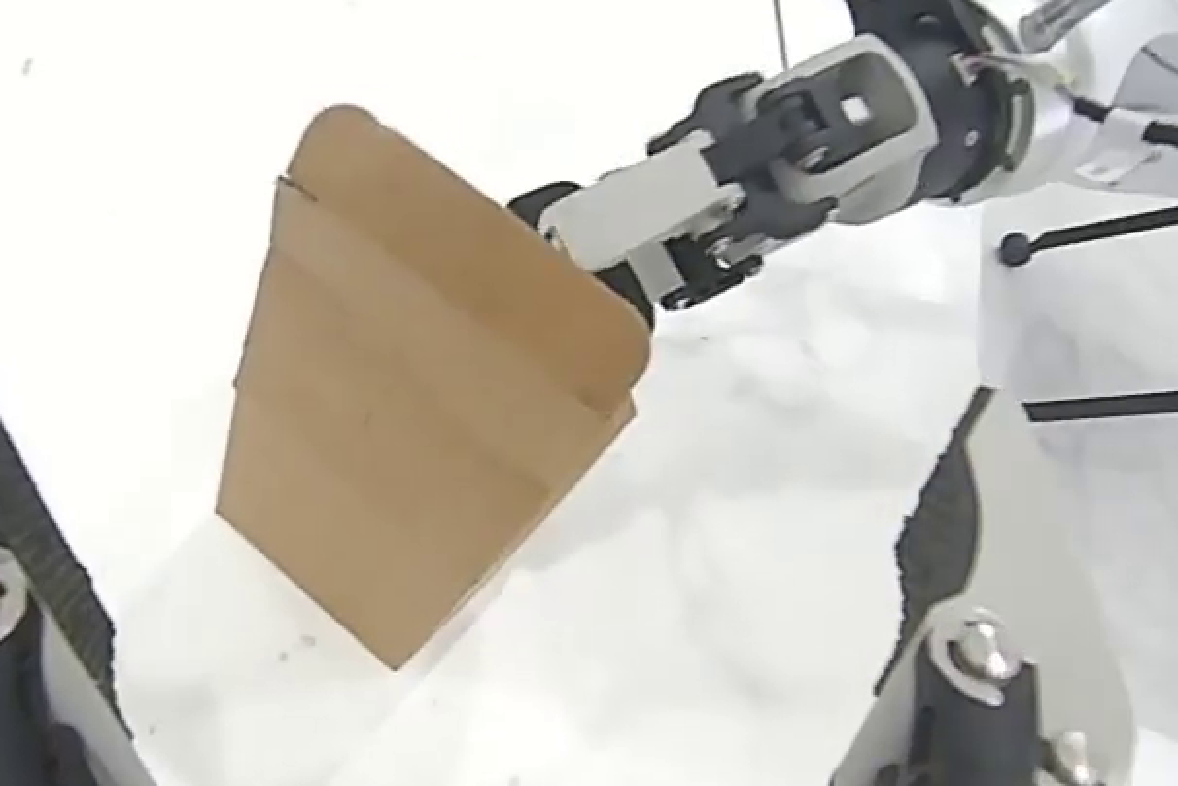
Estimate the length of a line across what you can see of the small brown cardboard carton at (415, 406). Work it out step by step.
Actual span ≈ 7.9 cm
Edges: (262, 275), (542, 516)
Span in the image = √((542 - 262)² + (516 - 275)²) = 369 px
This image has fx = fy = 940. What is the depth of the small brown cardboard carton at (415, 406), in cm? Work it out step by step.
Distance = focal length · actual span / span in the image = 940 · 7.9 / 369 = 20.1 cm
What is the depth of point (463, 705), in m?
0.29
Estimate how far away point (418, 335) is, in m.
0.19
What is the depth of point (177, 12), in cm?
42.1
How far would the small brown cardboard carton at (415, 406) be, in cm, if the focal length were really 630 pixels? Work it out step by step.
Distance = focal length · actual span / span in the image = 630 · 7.9 / 369 = 13.5 cm
